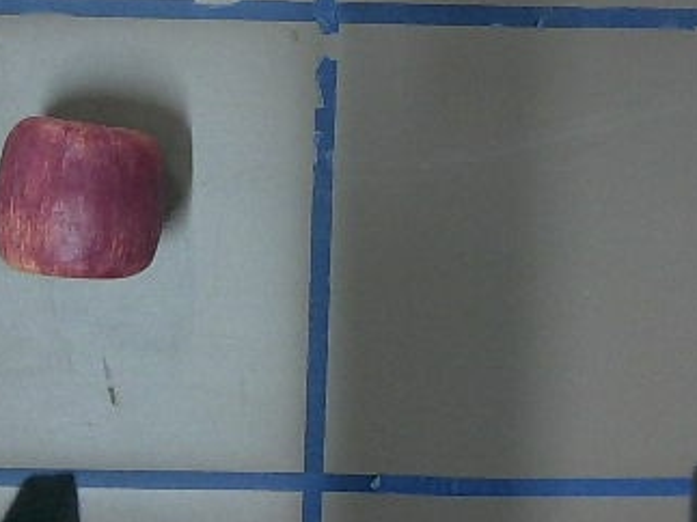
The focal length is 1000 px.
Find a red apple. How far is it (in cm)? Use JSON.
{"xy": [76, 186], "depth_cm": 42.7}
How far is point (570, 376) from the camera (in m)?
0.503
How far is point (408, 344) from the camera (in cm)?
50.0
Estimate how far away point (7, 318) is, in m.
0.497
